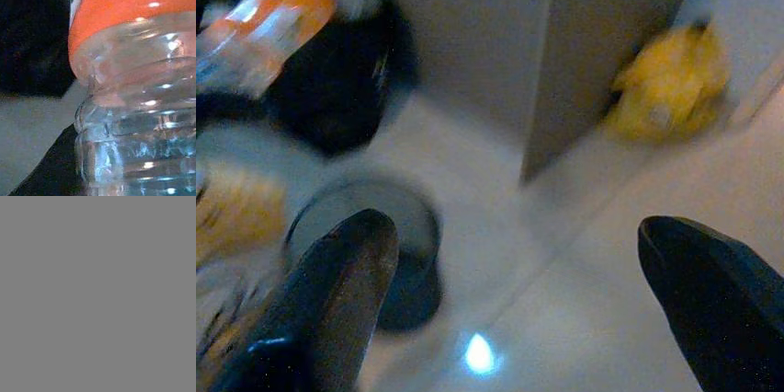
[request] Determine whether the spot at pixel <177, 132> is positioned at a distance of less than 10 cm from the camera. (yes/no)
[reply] yes
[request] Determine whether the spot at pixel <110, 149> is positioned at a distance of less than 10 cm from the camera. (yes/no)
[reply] yes
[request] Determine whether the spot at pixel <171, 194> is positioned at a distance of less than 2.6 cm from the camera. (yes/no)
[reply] no
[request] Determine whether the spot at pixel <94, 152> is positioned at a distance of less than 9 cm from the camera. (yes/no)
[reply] yes
